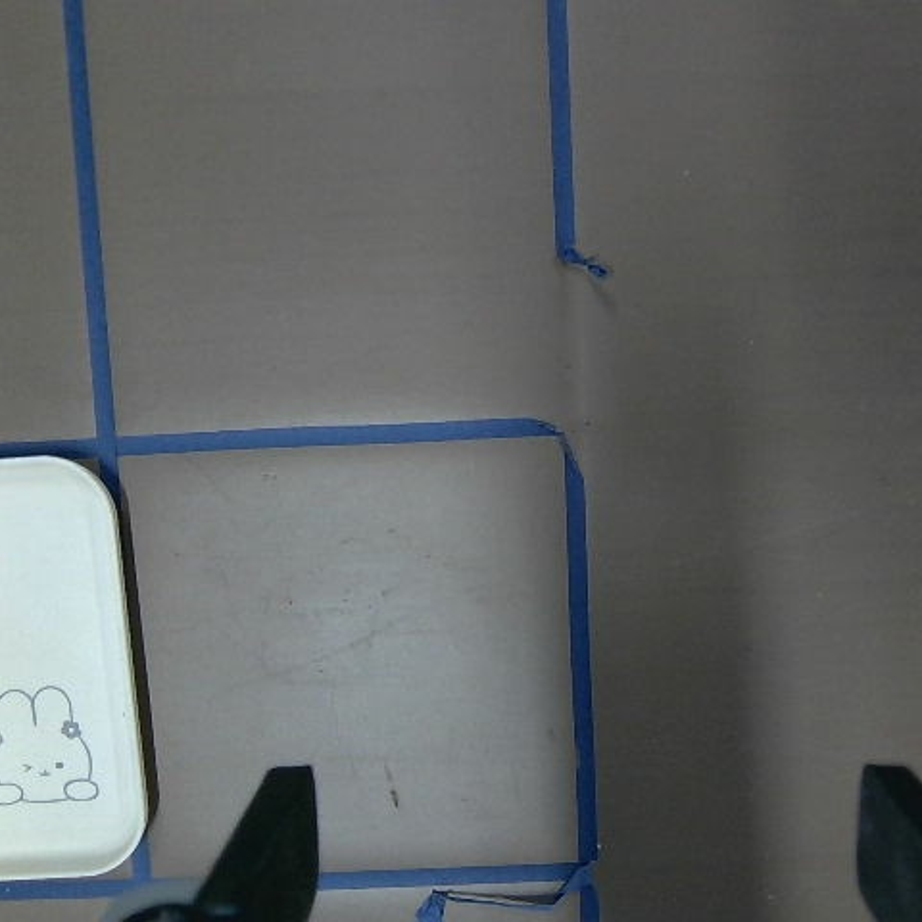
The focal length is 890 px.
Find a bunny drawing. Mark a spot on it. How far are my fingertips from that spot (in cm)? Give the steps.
Where the fingertips would meet: pixel (596, 784), depth ≈ 16.0 cm
Bunny drawing: pixel (43, 757), depth ≈ 47.1 cm
Forward = object depth − fingertip depth = 47.1 − 16.0 = 31.1 cm
Right of the fingertips ≈ -26.9 cm
Down from the fingertips ≈ 9.8 cm
Distance = √(forward² + right² + down²) = √(31.1² + (-26.9)² + 9.8²) = 42.3 cm
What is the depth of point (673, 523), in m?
0.461
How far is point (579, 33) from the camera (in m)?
0.440
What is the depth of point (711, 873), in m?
0.477
